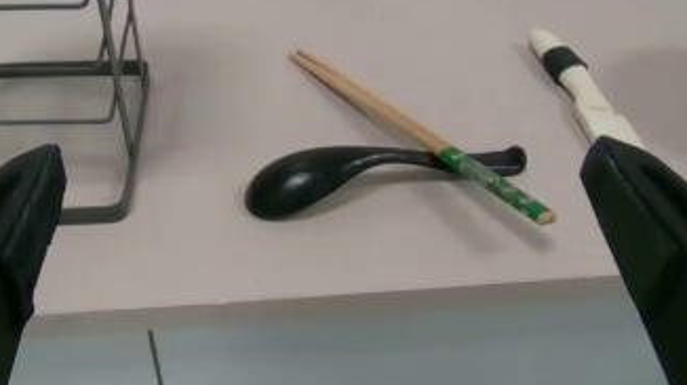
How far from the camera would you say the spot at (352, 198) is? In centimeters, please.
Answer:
38.9 centimeters
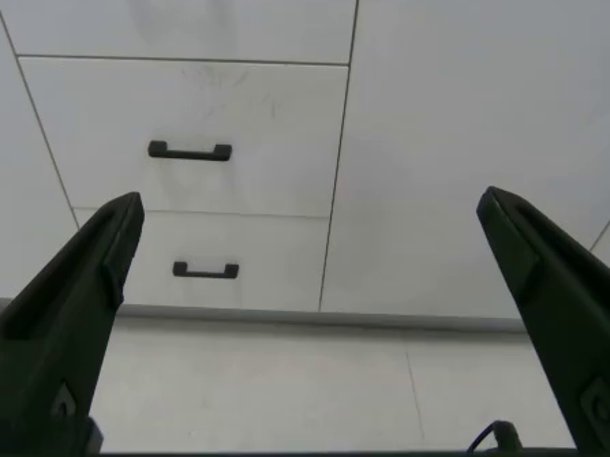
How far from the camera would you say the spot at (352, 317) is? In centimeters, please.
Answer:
84.0 centimeters
